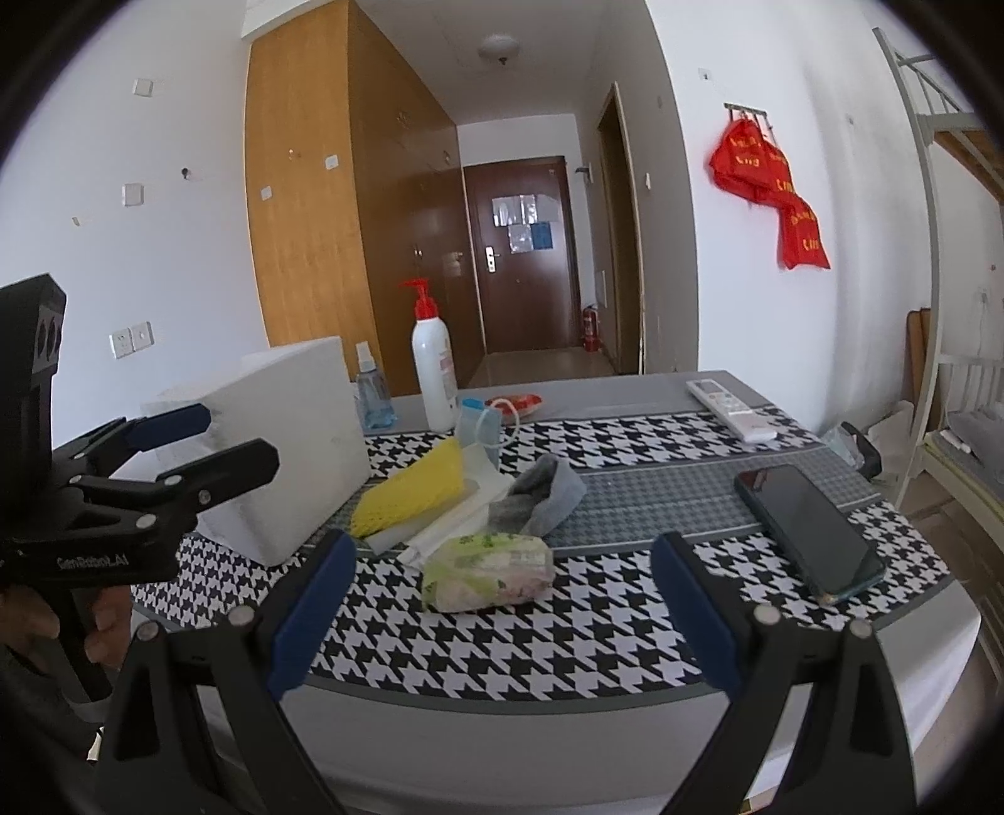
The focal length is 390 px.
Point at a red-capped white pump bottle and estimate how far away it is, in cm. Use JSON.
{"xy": [433, 370], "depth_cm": 47.0}
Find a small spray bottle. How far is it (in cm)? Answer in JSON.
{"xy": [371, 394], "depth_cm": 52.5}
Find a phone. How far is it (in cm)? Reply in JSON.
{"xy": [809, 526], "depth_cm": 22.3}
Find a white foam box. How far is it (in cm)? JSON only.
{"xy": [294, 439], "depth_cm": 30.2}
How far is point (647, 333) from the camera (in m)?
1.994
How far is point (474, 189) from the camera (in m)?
3.350
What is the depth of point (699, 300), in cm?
122.2
